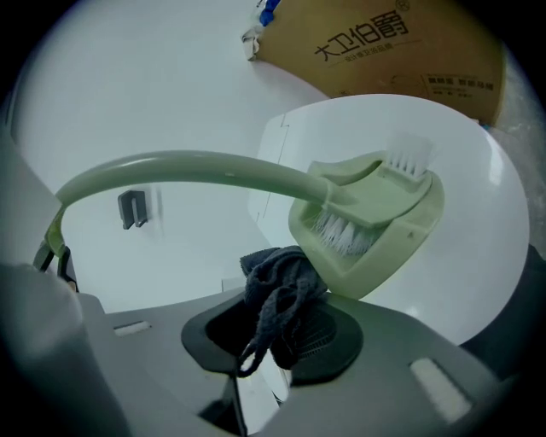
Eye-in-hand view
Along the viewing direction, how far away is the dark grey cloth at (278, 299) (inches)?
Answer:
approximately 2.9 inches
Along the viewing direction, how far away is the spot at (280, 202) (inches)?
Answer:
approximately 14.1 inches
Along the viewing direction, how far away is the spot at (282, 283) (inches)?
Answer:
approximately 3.3 inches
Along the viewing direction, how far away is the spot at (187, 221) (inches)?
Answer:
approximately 24.9 inches
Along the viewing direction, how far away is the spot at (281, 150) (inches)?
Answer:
approximately 14.0 inches
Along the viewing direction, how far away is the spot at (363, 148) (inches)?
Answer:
approximately 6.0 inches
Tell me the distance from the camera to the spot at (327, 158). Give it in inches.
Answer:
approximately 8.5 inches
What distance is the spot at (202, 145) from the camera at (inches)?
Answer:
approximately 19.1 inches
